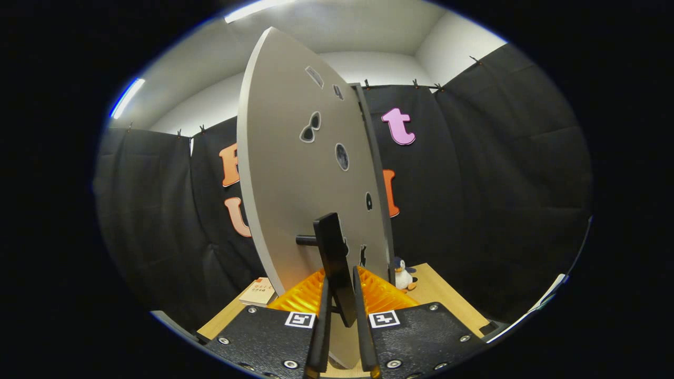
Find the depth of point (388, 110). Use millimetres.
927
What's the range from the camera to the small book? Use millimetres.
625
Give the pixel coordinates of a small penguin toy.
(403, 273)
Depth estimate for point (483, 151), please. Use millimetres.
723
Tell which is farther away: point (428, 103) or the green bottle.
Not in the image
